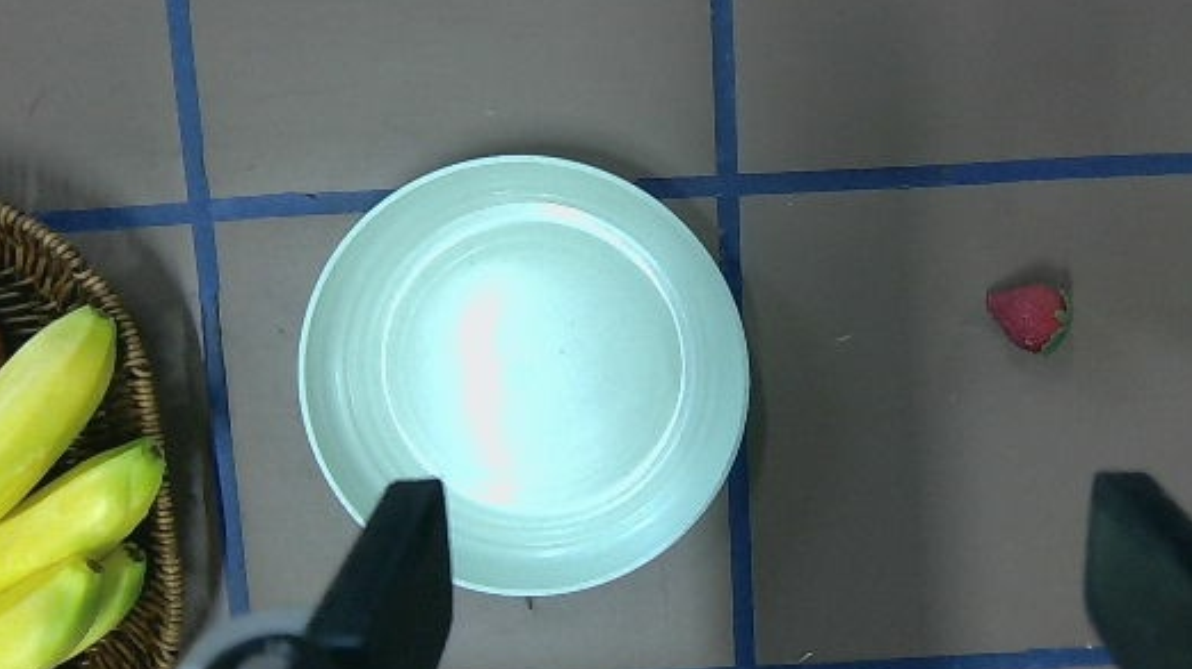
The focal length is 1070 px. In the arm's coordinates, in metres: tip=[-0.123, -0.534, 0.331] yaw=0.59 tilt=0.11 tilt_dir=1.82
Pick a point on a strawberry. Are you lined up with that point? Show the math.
Strawberry: at (1031, 313)
Going straight down, the gripper lands at: (707, 258)
Gap right in the image ≈ 0.142 m
Gap up in the image ≈ -0.027 m
Image right, in the arm's axes = (cos(yaw), sin(yaw)) = (cos(0.59), sin(0.59)) = (0.831, 0.556)
Image up, in the arm's axes = (-sin(yaw), cos(yaw)) = (-0.556, 0.831)
Move = gap right × image right + gap up × image up = 0.142 × (0.831, 0.556) + (-0.027) × (-0.556, 0.831) = (0.133, 0.057) m
Target = tip + move = (-0.123, -0.534) + (0.133, 0.057) = (0.010, -0.477) m
Length of the move = √(0.133² + 0.057²) = 0.145 m
Lined up (within 0.02 m)? 0.145 ≥ 0.02, so no
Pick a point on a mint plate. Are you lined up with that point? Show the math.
Mint plate: at (521, 371)
Going straight down, the gripper lands at: (707, 258)
Gap right in the image ≈ -0.086 m
Gap up in the image ≈ -0.052 m
Image right, in the arm's axes = (cos(yaw), sin(yaw)) = (cos(0.59), sin(0.59)) = (0.831, 0.556)
Image up, in the arm's axes = (-sin(yaw), cos(yaw)) = (-0.556, 0.831)
Move = gap right × image right + gap up × image up = -0.086 × (0.831, 0.556) + (-0.052) × (-0.556, 0.831) = (-0.043, -0.091) m
Target = tip + move = (-0.123, -0.534) + (-0.043, -0.091) = (-0.166, -0.625) m
Length of the move = √((-0.043)² + (-0.091)²) = 0.101 m
Lined up (within 0.02 m)? 0.101 ≥ 0.02, so no
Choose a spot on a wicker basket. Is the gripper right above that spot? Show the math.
Wicker basket: at (55, 263)
Going straight down, the gripper lands at: (707, 258)
Gap right in the image ≈ -0.279 m
Gap up in the image ≈ 0.004 m
Image right, in the arm's axes = (cos(yaw), sin(yaw)) = (cos(0.59), sin(0.59)) = (0.831, 0.556)
Image up, in the arm's axes = (-sin(yaw), cos(yaw)) = (-0.556, 0.831)
Move = gap right × image right + gap up × image up = -0.279 × (0.831, 0.556) + 0.004 × (-0.556, 0.831) = (-0.234, -0.152) m
Target = tip + move = (-0.123, -0.534) + (-0.234, -0.152) = (-0.357, -0.686) m
Length of the move = √((-0.234)² + (-0.152)²) = 0.279 m
Lined up (within 0.02 m)? 0.279 ≥ 0.02, so no
